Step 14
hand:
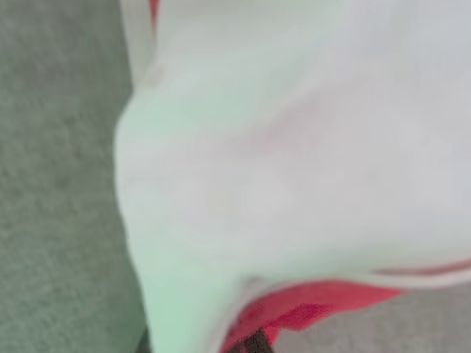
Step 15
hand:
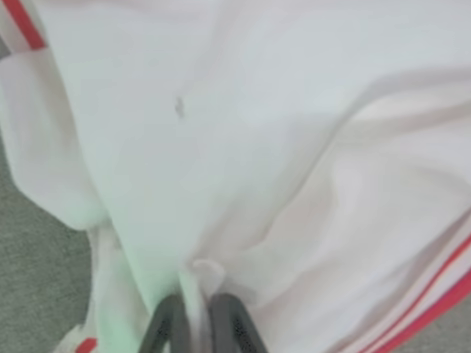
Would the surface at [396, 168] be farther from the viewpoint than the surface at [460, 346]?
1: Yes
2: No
2
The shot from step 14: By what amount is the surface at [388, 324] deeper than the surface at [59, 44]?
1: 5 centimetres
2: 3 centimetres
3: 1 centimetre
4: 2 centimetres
2
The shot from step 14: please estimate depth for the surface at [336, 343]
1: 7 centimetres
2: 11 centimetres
2
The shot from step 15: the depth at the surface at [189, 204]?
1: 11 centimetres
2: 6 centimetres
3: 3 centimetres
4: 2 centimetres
1
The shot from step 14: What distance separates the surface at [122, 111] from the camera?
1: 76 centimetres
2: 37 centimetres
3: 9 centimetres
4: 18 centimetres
3
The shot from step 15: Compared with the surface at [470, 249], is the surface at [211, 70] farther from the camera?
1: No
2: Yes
1
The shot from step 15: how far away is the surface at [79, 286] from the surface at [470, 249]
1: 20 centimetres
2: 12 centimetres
2
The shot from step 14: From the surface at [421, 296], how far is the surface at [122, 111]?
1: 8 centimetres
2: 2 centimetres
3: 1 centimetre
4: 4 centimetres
1
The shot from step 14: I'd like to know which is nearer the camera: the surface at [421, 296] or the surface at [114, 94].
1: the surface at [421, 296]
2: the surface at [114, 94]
2
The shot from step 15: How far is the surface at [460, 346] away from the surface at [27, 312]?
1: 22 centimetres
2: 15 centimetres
2
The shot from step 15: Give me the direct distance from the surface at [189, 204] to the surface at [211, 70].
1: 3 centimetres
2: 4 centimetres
1
